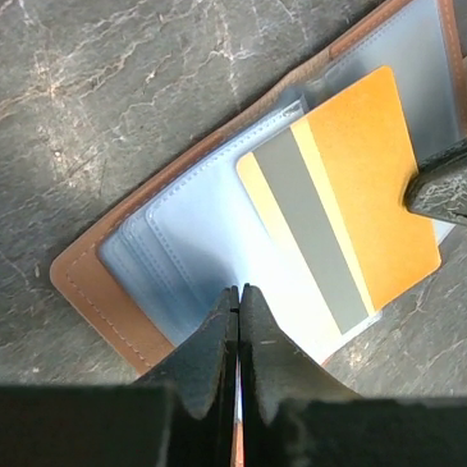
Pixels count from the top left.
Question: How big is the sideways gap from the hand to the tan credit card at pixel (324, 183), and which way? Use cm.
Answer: 2.6 cm to the right

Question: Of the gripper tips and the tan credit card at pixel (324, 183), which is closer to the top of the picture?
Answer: the tan credit card at pixel (324, 183)

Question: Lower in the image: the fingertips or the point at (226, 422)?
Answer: the point at (226, 422)

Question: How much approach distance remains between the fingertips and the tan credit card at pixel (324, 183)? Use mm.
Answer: 29 mm

